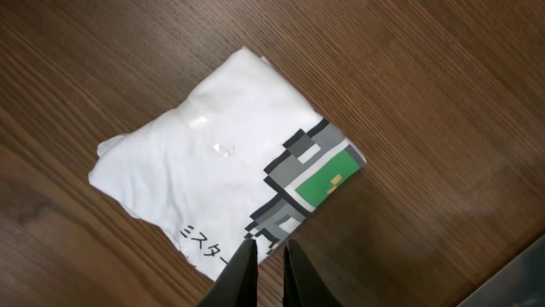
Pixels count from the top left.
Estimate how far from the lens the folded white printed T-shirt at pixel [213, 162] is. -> It's about 21.9 centimetres away.
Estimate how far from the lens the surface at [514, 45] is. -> It's about 24.0 centimetres away.
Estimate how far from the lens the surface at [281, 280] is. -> It's about 28.4 centimetres away.
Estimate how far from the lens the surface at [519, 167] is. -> It's about 26.2 centimetres away.
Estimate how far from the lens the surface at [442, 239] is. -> It's about 27.5 centimetres away.
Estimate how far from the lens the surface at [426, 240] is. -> It's about 27.6 centimetres away.
